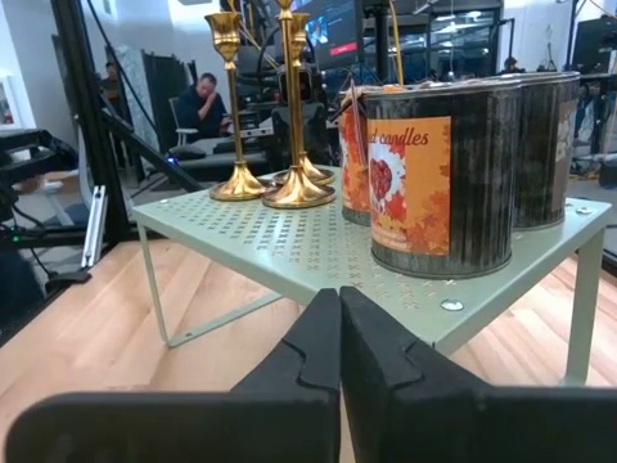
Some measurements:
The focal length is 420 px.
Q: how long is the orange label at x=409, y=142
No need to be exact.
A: 6cm
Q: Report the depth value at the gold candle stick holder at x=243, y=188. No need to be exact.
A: 39cm
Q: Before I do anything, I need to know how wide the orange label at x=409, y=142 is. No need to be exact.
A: 4cm
